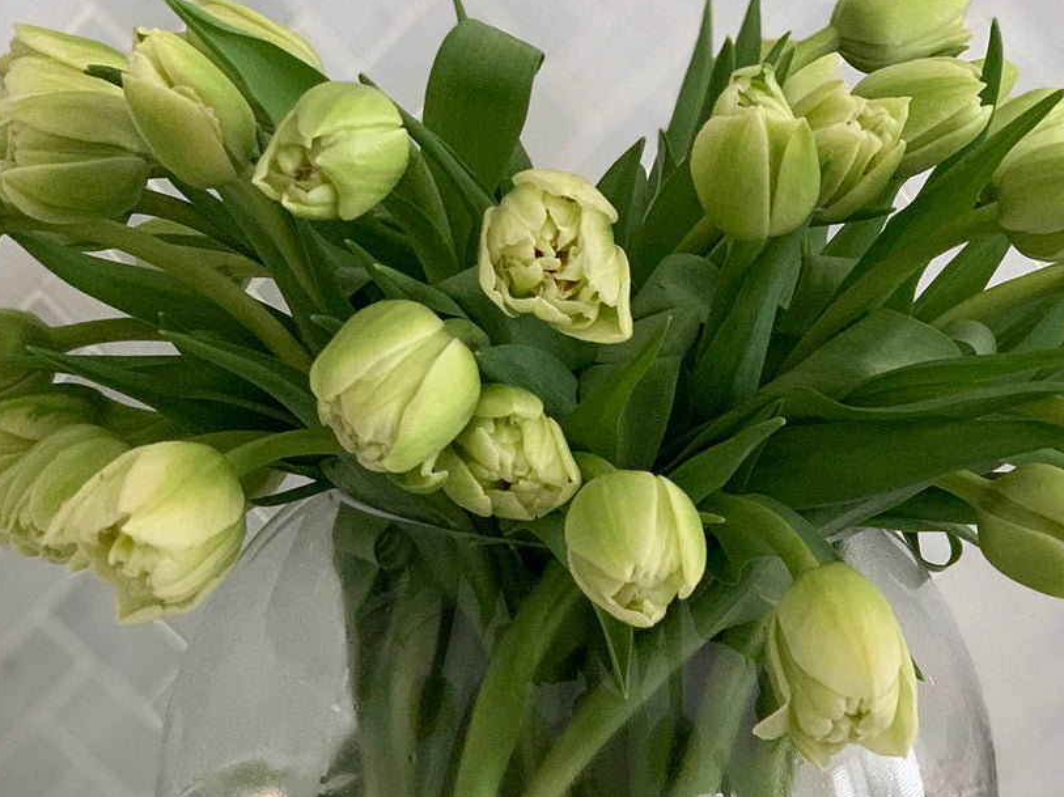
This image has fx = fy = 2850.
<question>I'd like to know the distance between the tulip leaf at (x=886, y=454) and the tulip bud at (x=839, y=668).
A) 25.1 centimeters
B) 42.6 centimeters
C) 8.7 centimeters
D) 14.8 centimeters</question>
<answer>C</answer>
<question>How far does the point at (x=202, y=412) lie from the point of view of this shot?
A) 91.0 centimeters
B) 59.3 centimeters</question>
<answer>A</answer>
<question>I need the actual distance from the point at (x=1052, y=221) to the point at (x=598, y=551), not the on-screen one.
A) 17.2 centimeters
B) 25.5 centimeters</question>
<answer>A</answer>
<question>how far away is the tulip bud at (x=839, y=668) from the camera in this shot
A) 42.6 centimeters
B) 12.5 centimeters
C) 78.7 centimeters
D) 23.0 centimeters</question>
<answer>C</answer>
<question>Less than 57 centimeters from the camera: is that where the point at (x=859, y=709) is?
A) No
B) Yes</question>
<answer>A</answer>
